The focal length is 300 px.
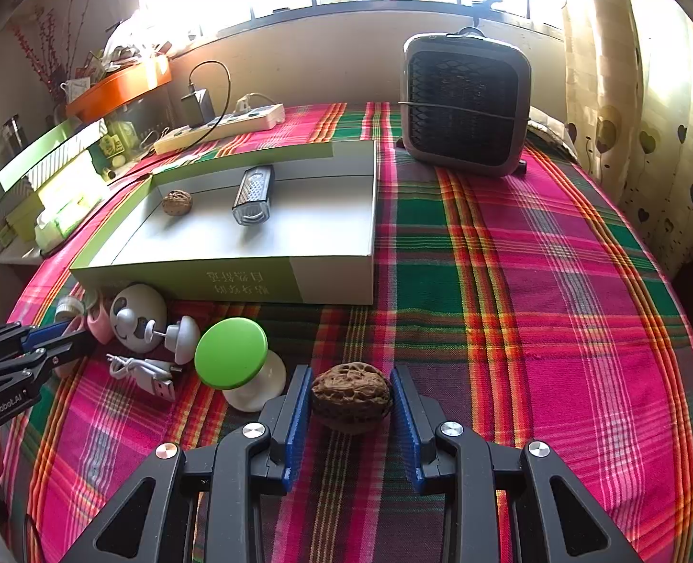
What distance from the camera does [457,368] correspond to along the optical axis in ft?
0.413

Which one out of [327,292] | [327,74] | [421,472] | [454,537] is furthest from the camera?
[327,74]

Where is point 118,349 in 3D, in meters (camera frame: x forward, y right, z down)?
(0.149, -0.152, 0.042)

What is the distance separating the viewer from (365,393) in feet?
0.319

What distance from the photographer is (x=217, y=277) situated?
150 mm

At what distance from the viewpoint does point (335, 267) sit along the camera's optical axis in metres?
0.137

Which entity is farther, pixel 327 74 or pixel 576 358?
pixel 327 74

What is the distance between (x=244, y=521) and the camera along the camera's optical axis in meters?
0.043

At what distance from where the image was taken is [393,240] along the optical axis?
18.9 centimetres

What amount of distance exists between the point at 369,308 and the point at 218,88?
0.661m

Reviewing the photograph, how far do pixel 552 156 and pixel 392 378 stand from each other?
1.245 feet

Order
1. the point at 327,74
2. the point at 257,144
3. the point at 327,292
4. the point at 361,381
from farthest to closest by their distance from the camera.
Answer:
the point at 327,74 > the point at 257,144 > the point at 327,292 > the point at 361,381

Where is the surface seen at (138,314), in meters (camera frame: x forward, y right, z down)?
(0.141, -0.122, 0.017)

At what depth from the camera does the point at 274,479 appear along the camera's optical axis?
0.062 m

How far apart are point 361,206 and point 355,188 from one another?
28 millimetres

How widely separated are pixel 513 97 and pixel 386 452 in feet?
0.844

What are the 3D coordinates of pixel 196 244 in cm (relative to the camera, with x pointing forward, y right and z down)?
(21.0, -11.8, -3.1)

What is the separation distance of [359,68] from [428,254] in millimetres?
502

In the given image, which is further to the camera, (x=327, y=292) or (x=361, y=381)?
(x=327, y=292)

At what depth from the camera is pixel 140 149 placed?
49.6 centimetres

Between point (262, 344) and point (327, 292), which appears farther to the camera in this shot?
point (327, 292)

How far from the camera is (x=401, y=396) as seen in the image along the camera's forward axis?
0.093 meters

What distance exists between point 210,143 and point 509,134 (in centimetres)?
43.1
